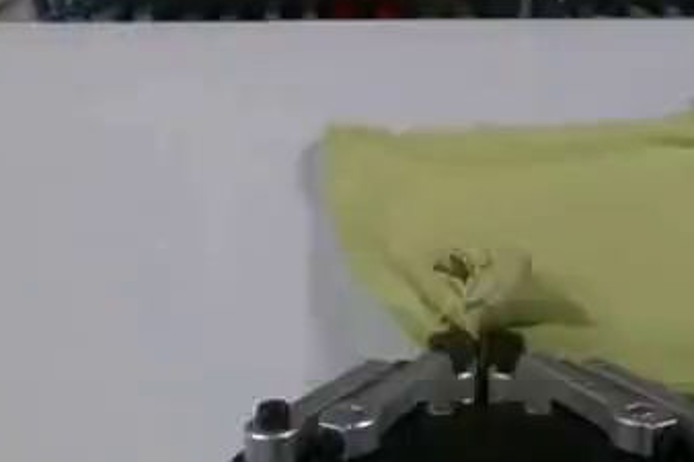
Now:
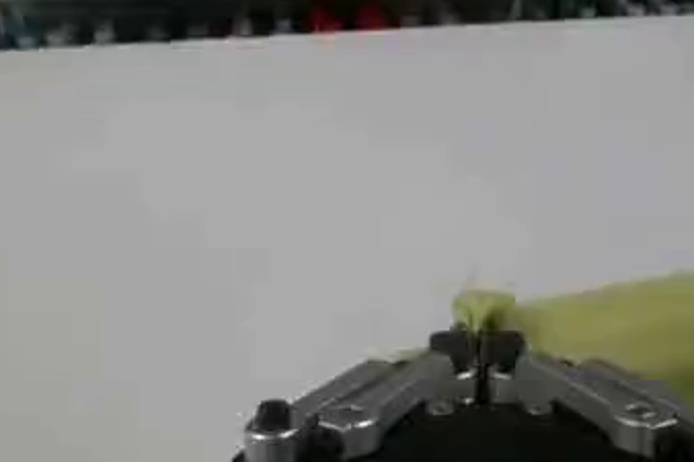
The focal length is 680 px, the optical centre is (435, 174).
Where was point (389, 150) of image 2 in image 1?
[356, 121]
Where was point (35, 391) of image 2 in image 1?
[36, 279]
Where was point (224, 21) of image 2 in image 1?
[256, 10]
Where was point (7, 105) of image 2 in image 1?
[41, 68]
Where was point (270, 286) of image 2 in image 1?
[232, 218]
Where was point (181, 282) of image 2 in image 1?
[162, 211]
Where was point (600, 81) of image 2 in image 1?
[561, 73]
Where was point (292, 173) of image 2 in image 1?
[269, 134]
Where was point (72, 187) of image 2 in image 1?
[86, 135]
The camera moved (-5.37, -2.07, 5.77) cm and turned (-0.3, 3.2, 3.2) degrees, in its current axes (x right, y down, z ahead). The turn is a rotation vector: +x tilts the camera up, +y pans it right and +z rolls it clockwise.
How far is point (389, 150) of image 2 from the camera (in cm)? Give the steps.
Same point in image 1: (356, 121)
Lens distortion: small
With the camera's turn undone = (356, 121) rotated by (0.3, -3.2, -3.2) degrees = (314, 123)
Shift in x = 314 - 389 = -75 px
Pixels from centre = 314 - 435 = -121 px
Depth = (focal length · move right - pixels from centre · move ahead) / shift = (680 · (-5.37) - (-121) · 5.77) / (-75) = (-3651.6 - (-698.17)) / (-75) = -2953.43 / (-75) = 39.4 cm
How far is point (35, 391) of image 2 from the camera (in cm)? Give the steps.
Same point in image 1: (36, 279)
Lens distortion: small
With the camera's turn undone = (36, 279) rotated by (0.3, -3.2, -3.2) degrees = (-10, 303)
Shift in y = 303 - 391 = -88 px
Pixels from centre = 303 - 174 = 129 px
Depth = (focal length · move down - pixels from centre · move ahead) / shift = (680 · (-2.07) - 129 · 5.77) / (-88) = (-1407.6 - 744.33) / (-88) = -2151.93 / (-88) = 24.5 cm
